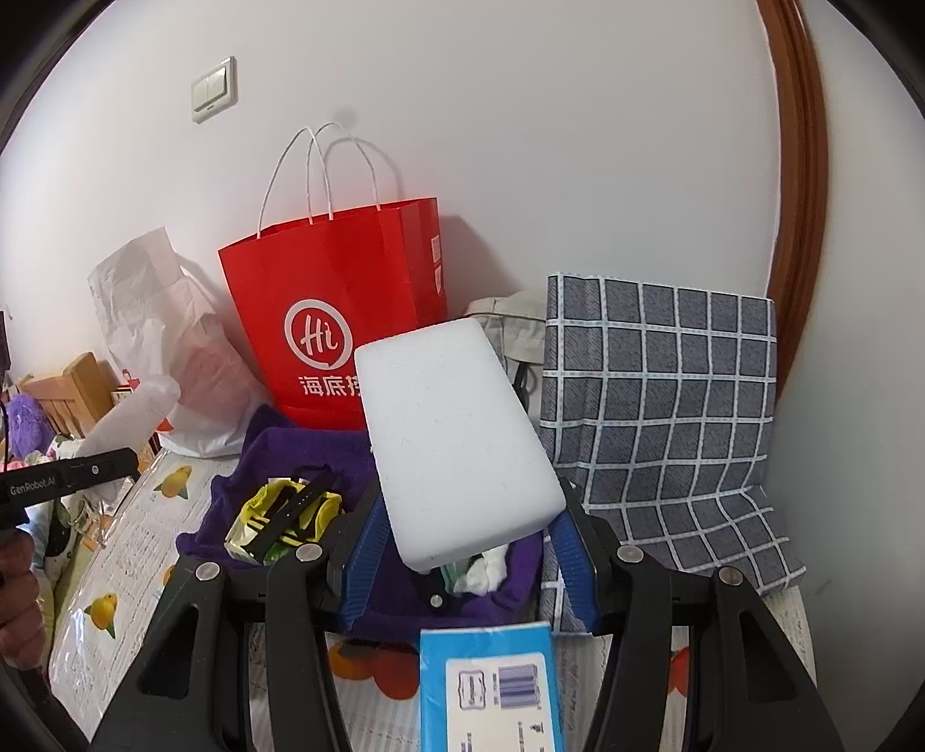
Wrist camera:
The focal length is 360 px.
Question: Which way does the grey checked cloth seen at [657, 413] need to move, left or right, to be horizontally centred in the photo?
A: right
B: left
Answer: B

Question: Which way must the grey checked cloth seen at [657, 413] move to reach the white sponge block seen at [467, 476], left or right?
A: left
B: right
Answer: A

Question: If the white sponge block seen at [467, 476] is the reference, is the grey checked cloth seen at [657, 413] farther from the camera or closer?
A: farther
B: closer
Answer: A

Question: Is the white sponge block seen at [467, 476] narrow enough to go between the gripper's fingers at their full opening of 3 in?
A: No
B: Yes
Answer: B

